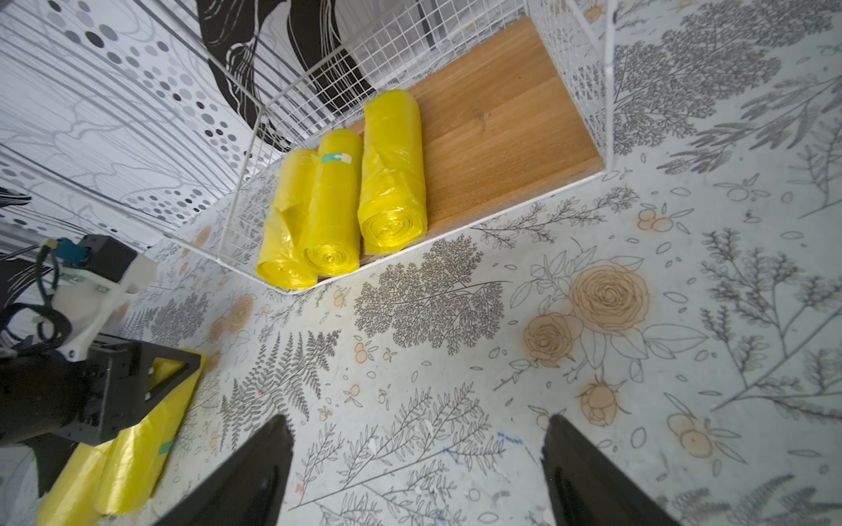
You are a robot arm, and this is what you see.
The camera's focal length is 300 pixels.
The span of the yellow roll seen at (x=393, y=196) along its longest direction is 0.137 meters.
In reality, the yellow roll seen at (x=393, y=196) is 0.049 meters wide.
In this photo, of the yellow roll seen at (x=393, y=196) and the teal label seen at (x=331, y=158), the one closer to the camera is the yellow roll.
